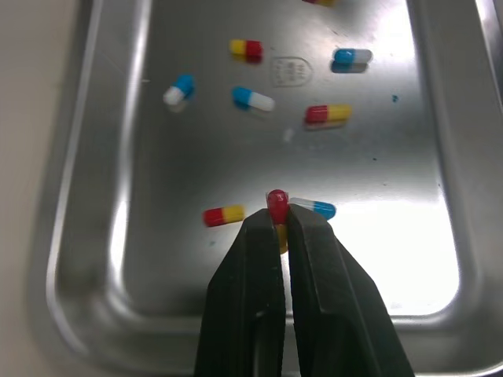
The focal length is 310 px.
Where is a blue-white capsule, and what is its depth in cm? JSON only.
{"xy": [344, 56], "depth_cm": 16.5}
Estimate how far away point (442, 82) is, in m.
0.156
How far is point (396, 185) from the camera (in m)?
0.147
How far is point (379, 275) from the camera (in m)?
0.135
